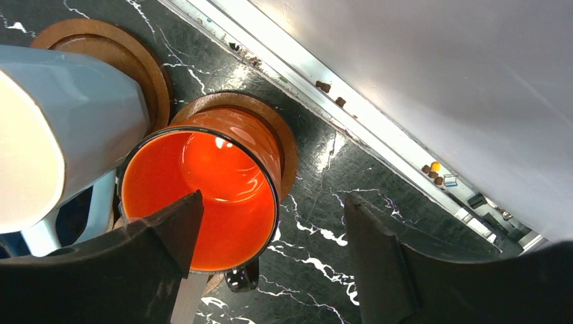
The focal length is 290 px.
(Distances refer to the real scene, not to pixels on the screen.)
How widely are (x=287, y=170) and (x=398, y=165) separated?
0.327 ft

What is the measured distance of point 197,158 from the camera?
8.87 inches

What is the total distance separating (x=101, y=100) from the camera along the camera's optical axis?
0.508ft

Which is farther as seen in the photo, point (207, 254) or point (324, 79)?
point (324, 79)

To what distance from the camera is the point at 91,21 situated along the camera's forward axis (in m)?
0.204

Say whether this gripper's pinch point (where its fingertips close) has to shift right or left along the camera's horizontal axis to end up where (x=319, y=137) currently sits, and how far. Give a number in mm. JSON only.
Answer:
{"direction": "right", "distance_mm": 34}

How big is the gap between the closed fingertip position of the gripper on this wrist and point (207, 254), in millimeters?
64

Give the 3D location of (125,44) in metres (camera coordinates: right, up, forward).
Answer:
(-0.116, 0.086, 0.208)

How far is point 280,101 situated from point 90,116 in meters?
0.130

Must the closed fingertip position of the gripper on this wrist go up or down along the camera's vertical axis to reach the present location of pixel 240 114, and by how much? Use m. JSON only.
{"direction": "up", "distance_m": 0.053}

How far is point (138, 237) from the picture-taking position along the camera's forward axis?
87 millimetres

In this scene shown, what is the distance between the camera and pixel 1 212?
0.431 feet

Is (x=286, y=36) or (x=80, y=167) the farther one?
(x=286, y=36)

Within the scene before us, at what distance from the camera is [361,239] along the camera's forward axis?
0.376 ft

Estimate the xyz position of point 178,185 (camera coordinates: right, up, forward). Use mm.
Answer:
(-78, -15, 212)

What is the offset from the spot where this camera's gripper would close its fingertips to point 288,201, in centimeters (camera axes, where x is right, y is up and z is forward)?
(0.9, -1.5, 11.2)

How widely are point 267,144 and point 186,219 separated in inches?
3.19

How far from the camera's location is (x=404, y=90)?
271 mm

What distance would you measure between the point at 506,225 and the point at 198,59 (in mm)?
357

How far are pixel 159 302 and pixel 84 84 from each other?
0.118m

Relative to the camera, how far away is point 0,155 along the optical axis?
122 mm

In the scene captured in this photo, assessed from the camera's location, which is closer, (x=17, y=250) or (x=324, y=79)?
(x=17, y=250)

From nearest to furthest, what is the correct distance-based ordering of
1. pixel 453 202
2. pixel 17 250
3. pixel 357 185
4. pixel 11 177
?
pixel 11 177 → pixel 17 250 → pixel 357 185 → pixel 453 202

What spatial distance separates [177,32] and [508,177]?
328 millimetres

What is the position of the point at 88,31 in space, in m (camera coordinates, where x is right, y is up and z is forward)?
(-0.141, 0.095, 0.205)

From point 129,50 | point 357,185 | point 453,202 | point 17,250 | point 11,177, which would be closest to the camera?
point 11,177

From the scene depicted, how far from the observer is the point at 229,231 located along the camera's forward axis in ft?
0.666
